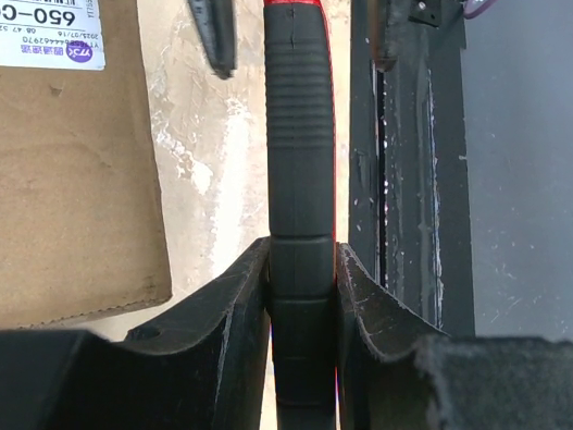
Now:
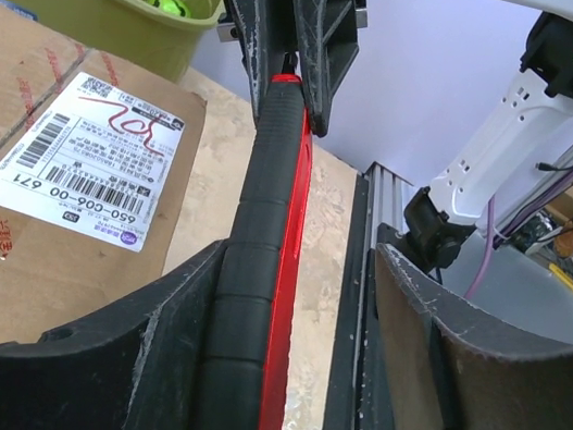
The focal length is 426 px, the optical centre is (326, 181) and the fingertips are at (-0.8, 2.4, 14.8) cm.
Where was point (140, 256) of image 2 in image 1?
[109, 74]
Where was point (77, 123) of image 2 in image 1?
out of view
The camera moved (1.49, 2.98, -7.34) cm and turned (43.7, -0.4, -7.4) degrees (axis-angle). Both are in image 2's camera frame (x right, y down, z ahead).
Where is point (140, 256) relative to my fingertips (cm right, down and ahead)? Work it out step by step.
Match in image 1: (109, 74)
Lens distortion: small
With the camera's turn undone = (109, 74) rotated by (-43.7, 0.4, 7.4) degrees = (88, 389)
Disparity in y = 389 - 256 = 133 px
Pixels from centre = 389 - 181 = 208 px
Depth = (focal length · move down - pixels from centre · move ahead) / disparity = (426 · 2.98 - 208 · (-7.34)) / 133 = (1269.48 - (-1526.72)) / 133 = 2796.2 / 133 = 21.0 cm
Right of the camera = (x - centre x) · depth / focal length = (140 - 326) · 21.0 / 426 = -9.2 cm
Down from the camera = (y - centre y) · depth / focal length = (256 - 181) · 21.0 / 426 = 3.7 cm
From the fingertips = (right, down, depth) - fingertips = (-9.2, 3.7, 21.0) - (-0.8, 2.4, 14.8) = (-8.4, 1.3, 6.2) cm
Between the fingers? no
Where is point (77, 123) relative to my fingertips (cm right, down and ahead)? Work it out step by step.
Match in image 1: out of view, so can't triangulate
Depth by eye ≈ 24.8 cm
Right of the camera ≈ -14.7 cm
Down from the camera ≈ -3.4 cm
From the fingertips = (right, down, depth) - fingertips = (-14.7, -3.4, 24.8) - (-0.8, 2.4, 14.8) = (-13.9, -5.8, 10.0) cm
Between the fingers? no
